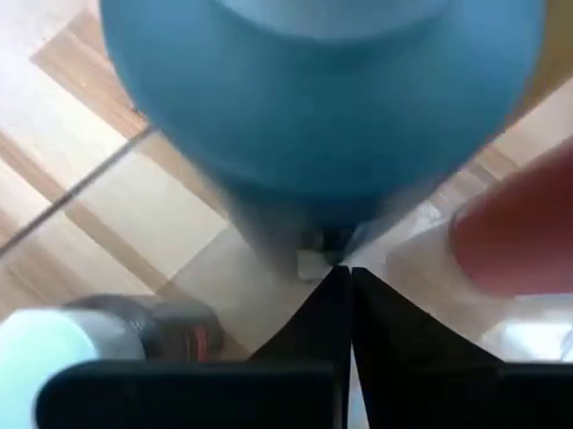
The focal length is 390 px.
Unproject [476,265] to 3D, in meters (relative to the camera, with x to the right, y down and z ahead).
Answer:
(0.077, 0.021, 0.151)

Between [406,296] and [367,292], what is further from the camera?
[406,296]

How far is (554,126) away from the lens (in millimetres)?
181

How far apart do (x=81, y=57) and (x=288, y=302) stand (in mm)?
156

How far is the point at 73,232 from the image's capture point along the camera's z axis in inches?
7.02

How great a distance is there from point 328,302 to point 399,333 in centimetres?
1.7

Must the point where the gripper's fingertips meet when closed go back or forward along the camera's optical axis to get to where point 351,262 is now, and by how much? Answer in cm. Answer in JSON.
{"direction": "forward", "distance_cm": 6.2}

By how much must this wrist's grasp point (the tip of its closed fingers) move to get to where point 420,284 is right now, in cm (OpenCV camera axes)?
(4.1, 1.2, 5.9)

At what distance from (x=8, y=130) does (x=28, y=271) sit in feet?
0.224

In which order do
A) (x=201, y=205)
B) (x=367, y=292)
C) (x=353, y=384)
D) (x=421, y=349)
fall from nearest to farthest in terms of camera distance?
1. (x=421, y=349)
2. (x=367, y=292)
3. (x=353, y=384)
4. (x=201, y=205)

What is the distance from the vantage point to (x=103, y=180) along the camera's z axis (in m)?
0.183

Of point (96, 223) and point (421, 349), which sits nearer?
point (421, 349)

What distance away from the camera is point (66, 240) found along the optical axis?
17.8cm

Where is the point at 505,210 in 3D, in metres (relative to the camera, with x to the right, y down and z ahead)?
(0.074, -0.001, 0.125)

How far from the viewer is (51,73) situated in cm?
19.6

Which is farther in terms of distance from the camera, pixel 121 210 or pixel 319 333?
pixel 121 210

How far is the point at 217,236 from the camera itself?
0.175 metres

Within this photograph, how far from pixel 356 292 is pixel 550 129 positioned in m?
0.158

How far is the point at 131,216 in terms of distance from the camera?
0.179 meters

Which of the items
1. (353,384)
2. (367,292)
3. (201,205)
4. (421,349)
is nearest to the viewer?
(421,349)

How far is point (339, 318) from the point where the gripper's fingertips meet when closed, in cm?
3.7

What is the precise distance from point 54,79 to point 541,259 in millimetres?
222

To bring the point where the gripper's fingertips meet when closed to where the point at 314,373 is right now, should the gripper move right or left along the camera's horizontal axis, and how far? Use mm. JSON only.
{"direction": "left", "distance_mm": 16}

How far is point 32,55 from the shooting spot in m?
0.198

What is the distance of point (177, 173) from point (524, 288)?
15.2cm

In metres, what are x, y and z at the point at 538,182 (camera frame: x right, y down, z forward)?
(0.074, -0.009, 0.108)

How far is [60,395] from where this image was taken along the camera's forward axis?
36mm
